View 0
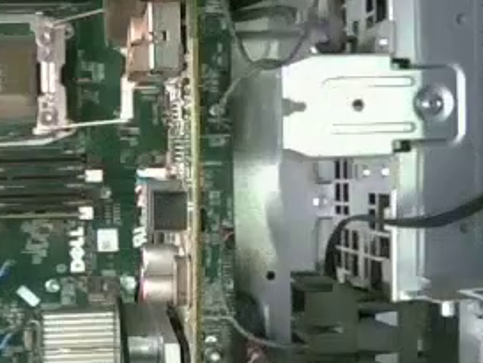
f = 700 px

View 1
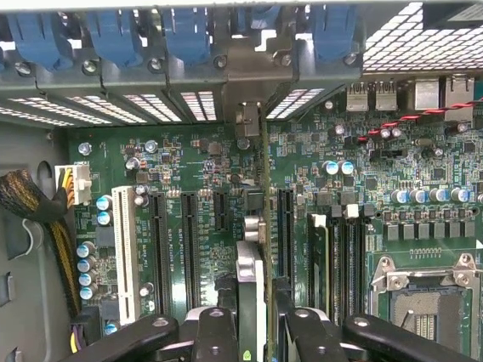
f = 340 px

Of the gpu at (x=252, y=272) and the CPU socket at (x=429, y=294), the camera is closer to the gpu.
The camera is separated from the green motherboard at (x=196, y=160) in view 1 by two hundred thirteen millimetres.
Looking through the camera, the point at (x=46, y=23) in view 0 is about three hundred eighty-seven millimetres away.
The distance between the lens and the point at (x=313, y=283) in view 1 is two hundred eighteen millimetres.
